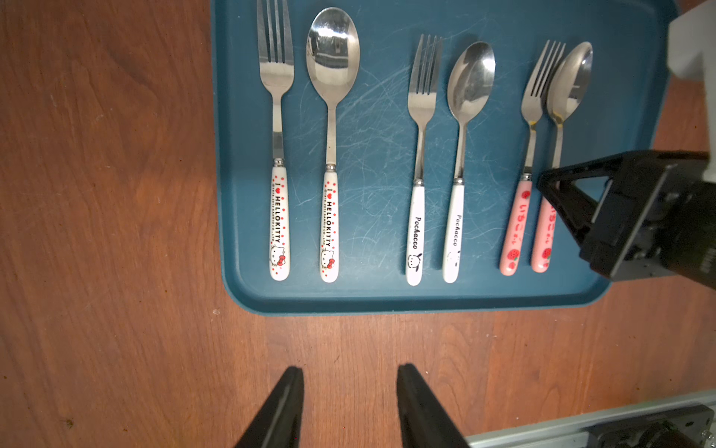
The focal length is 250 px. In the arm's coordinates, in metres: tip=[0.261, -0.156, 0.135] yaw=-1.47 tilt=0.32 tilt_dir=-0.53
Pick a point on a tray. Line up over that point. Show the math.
Tray: at (387, 301)
Going straight down, the gripper lands at: (328, 265)
Gap right in the picture ≈ 0.053 m
Gap up in the picture ≈ -0.040 m
Picture right, in the arm's axes = (cos(yaw), sin(yaw)) = (cos(-1.47), sin(-1.47)) = (0.101, -0.995)
Picture up, in the arm's axes = (-sin(yaw), cos(yaw)) = (0.995, 0.101)
Move = gap right * picture right + gap up * picture up = 0.053 * (0.101, -0.995) + (-0.040) * (0.995, 0.101) = (-0.034, -0.057) m
Target = tip + move = (0.261, -0.156) + (-0.034, -0.057) = (0.227, -0.213) m
Distance to move = sqrt((-0.034)^2 + (-0.057)^2) = 0.066 m
Lined up before moving (within 0.02 m)? 0.066 >= 0.02, so no
